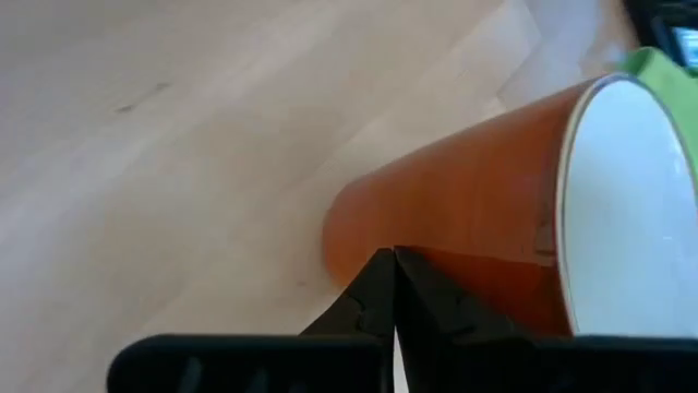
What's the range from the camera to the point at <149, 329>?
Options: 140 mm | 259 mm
140 mm
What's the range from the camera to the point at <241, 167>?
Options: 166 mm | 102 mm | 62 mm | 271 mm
166 mm
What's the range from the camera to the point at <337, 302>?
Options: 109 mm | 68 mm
68 mm
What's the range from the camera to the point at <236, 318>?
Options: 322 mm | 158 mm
158 mm
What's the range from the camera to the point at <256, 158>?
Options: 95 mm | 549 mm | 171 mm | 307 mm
171 mm
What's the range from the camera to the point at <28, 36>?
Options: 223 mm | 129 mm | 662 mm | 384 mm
129 mm
